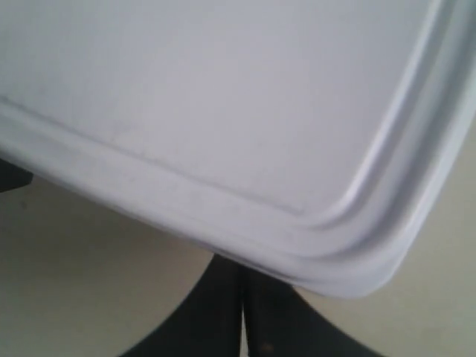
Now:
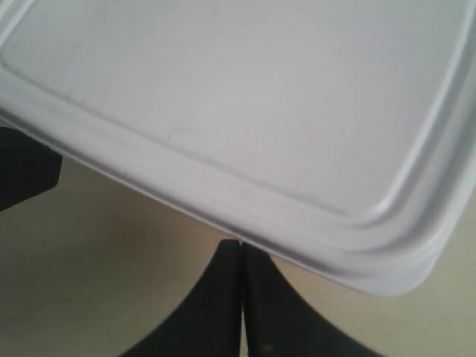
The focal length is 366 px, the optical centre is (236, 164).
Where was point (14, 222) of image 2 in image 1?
out of view
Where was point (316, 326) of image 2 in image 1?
on the gripper
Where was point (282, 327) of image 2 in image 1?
on the gripper
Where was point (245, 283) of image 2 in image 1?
on the gripper
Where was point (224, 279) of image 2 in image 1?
on the gripper
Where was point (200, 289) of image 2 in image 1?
on the gripper
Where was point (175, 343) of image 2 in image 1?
on the gripper
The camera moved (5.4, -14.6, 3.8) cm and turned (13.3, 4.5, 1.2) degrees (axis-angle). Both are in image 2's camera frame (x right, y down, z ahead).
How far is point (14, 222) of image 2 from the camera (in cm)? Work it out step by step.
In image 1: out of view, so can't triangulate
Estimated depth: about 19.8 cm
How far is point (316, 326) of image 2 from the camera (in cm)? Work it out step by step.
In image 1: it moves with the camera, so can't triangulate
Estimated depth: about 7.0 cm
